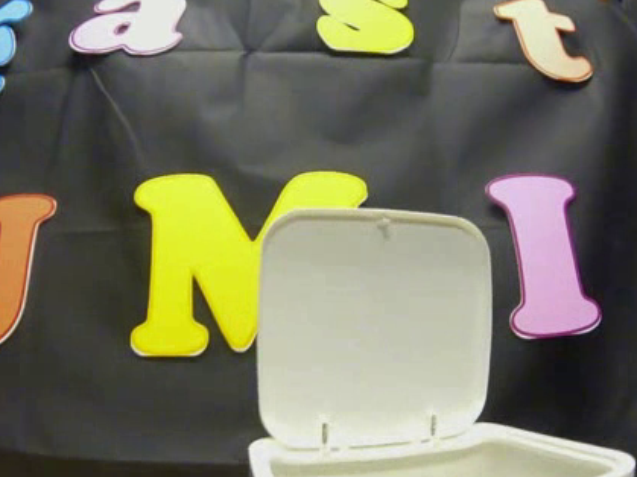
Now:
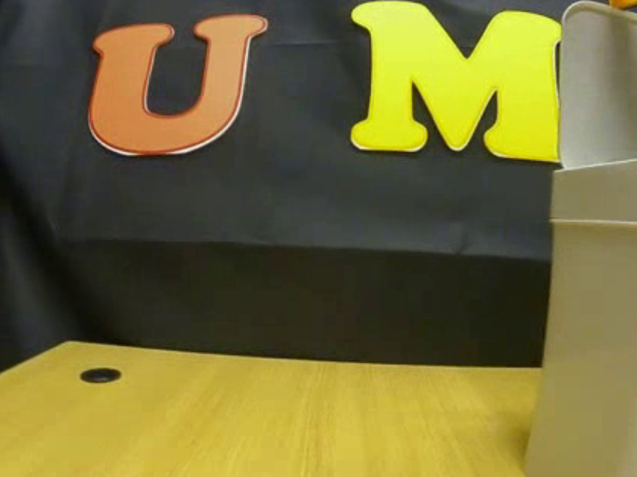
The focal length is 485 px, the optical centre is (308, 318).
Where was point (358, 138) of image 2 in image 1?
[137, 343]
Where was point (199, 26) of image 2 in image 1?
out of view
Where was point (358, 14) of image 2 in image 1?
[141, 194]
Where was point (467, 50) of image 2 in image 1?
[253, 230]
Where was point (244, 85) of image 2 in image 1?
[29, 281]
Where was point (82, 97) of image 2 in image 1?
out of view
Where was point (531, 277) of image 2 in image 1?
out of view
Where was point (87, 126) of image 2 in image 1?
out of view
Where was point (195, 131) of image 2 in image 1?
out of view
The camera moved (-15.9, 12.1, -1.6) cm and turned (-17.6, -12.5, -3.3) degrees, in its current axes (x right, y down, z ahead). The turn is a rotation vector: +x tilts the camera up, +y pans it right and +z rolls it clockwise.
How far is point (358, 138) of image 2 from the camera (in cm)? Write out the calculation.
Match in image 1: (137, 343)
Lens distortion: too large to triangulate
Estimated depth: about 64.4 cm
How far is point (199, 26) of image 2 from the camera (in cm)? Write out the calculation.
Match in image 1: out of view, so can't triangulate
Estimated depth: about 64.2 cm
